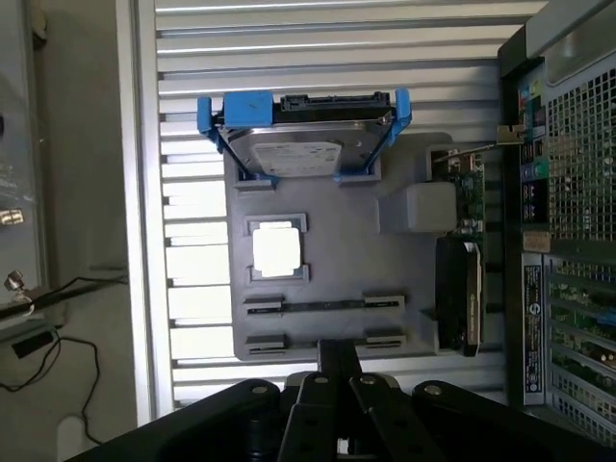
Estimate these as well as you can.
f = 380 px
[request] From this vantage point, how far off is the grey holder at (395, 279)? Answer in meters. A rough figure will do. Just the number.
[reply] 0.36
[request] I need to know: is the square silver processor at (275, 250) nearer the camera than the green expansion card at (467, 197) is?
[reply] No.
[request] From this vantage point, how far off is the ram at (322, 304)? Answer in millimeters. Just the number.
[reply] 357
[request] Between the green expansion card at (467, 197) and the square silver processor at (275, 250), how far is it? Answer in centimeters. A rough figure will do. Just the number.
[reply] 17
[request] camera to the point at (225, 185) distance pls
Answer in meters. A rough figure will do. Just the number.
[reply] 0.36
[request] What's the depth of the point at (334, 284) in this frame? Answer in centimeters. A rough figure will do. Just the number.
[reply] 36
